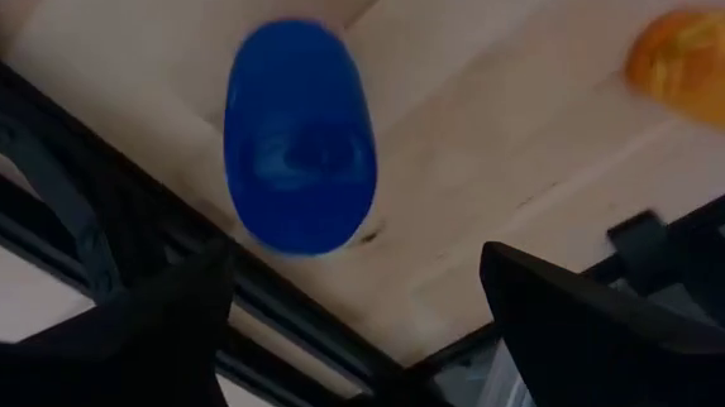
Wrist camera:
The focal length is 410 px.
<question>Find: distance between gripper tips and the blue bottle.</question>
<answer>approx. 3.7 centimeters</answer>
